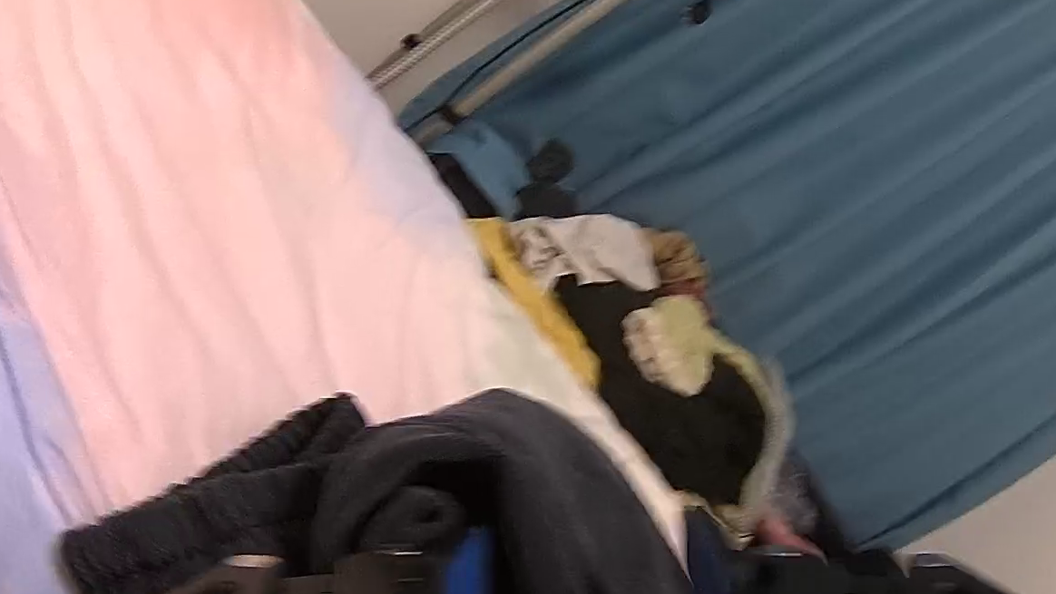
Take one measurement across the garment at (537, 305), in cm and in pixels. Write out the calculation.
Real span: about 31.7 cm
Endpoints: (479, 219), (593, 387)
Apparent span = sqrt((593 - 479)^2 + (387 - 219)^2) = 203 px
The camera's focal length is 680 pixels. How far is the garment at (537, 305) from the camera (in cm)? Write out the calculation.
Distance = focal length * real span / apparent span = 680 * 31.7 / 203 = 106.2 cm
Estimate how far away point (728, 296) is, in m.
1.544
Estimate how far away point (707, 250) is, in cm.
149.6
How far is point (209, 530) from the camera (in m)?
0.139
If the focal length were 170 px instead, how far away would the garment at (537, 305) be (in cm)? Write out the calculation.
Distance = focal length * real span / apparent span = 170 * 31.7 / 203 = 26.5 cm
